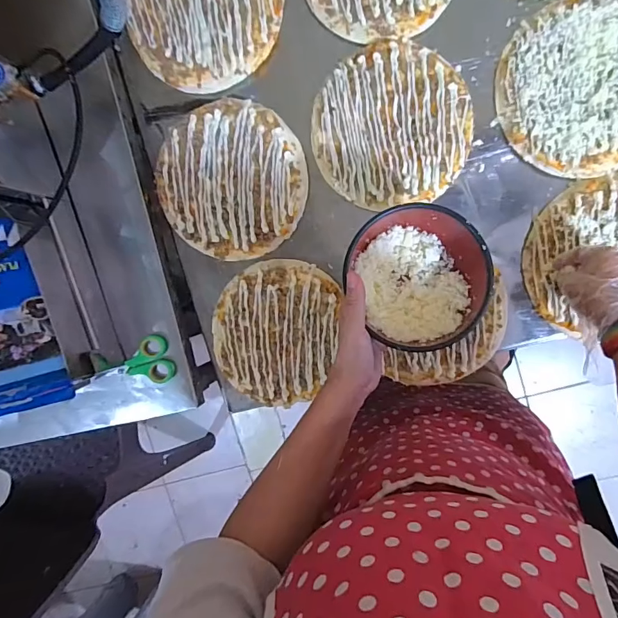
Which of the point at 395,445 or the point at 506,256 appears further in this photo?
the point at 506,256

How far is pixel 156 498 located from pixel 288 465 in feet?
4.38

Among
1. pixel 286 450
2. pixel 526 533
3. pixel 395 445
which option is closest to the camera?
pixel 526 533

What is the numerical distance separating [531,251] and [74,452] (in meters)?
1.11

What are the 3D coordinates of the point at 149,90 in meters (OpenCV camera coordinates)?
(-0.232, -0.324, 0.670)

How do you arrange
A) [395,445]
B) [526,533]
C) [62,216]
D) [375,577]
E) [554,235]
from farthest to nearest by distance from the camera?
[62,216] > [554,235] > [395,445] > [526,533] > [375,577]

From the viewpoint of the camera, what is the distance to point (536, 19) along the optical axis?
1.628ft

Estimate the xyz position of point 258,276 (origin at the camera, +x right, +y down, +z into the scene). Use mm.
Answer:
(-64, -43, 589)

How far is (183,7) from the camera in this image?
572mm

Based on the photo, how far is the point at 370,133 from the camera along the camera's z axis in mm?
539

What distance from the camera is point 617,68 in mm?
473

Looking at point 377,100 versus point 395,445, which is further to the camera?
point 377,100

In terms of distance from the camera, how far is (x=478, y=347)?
1.730 ft

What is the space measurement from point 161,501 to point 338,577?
147.5cm

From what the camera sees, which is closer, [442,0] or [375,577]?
[375,577]

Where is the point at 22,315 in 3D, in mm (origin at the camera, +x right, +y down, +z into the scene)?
(-329, 9, 528)

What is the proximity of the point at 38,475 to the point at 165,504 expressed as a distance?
0.53 metres

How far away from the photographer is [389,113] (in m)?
0.54

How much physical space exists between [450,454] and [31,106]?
0.69m

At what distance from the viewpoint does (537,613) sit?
0.636 ft

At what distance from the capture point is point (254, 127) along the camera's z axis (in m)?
0.56

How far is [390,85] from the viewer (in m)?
0.53

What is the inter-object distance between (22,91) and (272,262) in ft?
1.14
